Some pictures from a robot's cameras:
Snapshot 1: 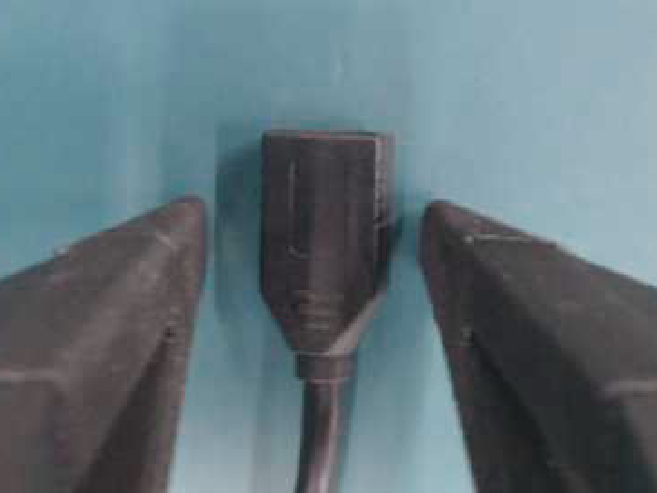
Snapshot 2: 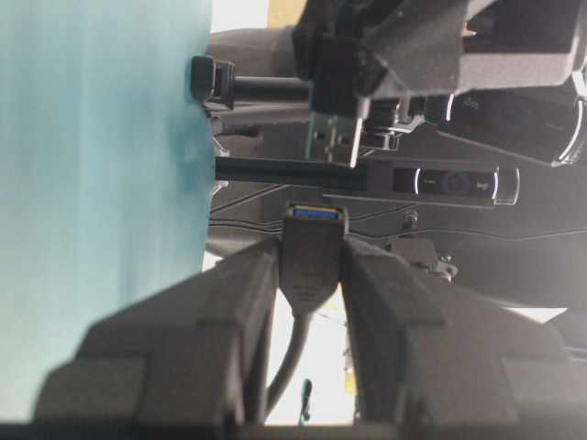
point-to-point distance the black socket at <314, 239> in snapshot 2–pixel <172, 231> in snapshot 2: 14.0 inches
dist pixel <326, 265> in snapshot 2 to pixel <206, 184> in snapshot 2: 16.7 inches
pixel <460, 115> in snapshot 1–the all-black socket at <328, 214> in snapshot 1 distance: 0.9 inches
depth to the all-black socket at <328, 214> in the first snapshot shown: 6.3 inches
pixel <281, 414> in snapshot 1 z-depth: 6.5 inches
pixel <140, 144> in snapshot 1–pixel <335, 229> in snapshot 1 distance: 1.2 inches
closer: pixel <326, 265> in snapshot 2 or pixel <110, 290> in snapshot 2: Pixel <326, 265> in snapshot 2
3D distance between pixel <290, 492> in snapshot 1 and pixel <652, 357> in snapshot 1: 3.5 inches
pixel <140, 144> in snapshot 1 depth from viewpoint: 6.2 inches
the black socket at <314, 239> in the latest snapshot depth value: 6.2 inches
